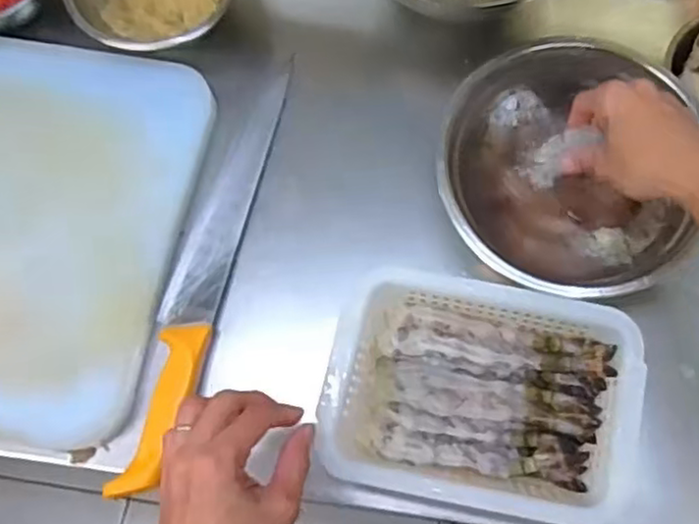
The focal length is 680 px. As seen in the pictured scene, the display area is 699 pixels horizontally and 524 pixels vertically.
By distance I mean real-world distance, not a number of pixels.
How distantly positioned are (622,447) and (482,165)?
0.27 meters

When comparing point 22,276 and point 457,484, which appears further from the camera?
point 22,276

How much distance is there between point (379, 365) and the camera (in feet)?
1.81

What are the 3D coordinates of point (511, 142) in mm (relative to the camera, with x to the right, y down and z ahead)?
(147, -107, 596)

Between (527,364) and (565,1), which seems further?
(565,1)

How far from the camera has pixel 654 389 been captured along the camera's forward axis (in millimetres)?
556

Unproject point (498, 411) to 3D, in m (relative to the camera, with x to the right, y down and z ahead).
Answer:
(0.121, 0.120, 0.535)

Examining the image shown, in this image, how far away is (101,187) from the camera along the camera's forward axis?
2.099 feet

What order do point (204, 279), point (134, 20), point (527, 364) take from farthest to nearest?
point (134, 20)
point (204, 279)
point (527, 364)

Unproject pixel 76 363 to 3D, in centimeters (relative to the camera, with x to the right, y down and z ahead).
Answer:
(-22.1, 8.4, 61.4)

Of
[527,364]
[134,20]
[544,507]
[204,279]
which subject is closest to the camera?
[544,507]

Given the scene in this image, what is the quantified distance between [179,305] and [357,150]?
0.21 meters

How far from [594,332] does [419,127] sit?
0.923 feet

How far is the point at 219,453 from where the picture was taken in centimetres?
42.4

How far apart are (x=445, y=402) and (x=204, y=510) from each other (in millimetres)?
203

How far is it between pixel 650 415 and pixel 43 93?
23.90 inches

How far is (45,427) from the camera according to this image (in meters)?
0.60

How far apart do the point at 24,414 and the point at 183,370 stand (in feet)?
0.45

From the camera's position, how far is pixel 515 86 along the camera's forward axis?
609mm

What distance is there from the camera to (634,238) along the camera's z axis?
1.810 feet

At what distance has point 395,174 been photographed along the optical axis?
655mm

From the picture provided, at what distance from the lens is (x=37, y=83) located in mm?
667

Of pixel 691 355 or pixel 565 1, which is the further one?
pixel 565 1
